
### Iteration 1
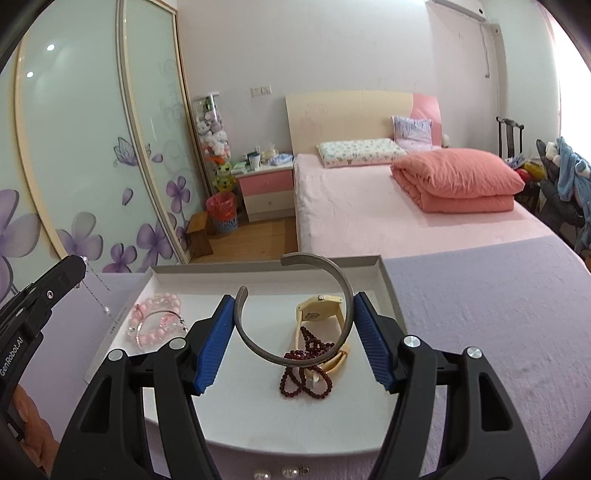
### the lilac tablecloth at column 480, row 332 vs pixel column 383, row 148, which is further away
pixel column 383, row 148

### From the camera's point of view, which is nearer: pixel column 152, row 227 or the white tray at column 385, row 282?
the white tray at column 385, row 282


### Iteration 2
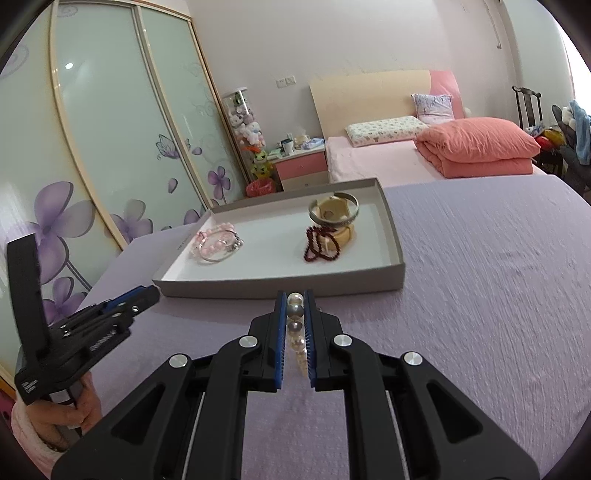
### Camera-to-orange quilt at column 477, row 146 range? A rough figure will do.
74 cm

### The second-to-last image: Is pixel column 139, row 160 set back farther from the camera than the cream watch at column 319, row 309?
yes

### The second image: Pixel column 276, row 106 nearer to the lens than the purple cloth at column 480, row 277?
no

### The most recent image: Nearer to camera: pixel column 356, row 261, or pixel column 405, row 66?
pixel column 356, row 261

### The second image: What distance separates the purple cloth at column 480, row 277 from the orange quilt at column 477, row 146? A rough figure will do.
99 cm

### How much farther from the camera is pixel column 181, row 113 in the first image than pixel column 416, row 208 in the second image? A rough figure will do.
124 cm

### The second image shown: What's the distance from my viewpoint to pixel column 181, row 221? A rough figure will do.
129 cm

